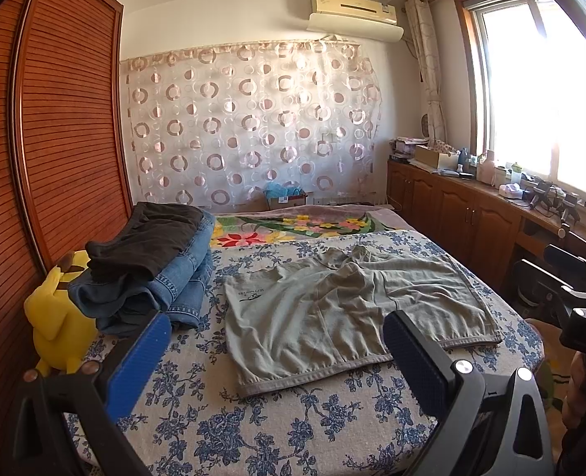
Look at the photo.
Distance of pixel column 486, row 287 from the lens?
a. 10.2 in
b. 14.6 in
b
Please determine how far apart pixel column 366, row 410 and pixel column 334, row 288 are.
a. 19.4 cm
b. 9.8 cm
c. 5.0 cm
a
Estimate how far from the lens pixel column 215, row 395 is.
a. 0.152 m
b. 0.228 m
b
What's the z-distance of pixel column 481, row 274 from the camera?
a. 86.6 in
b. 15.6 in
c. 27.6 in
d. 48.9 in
d
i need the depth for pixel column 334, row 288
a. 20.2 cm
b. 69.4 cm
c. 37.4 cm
c
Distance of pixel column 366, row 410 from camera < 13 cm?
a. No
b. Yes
a
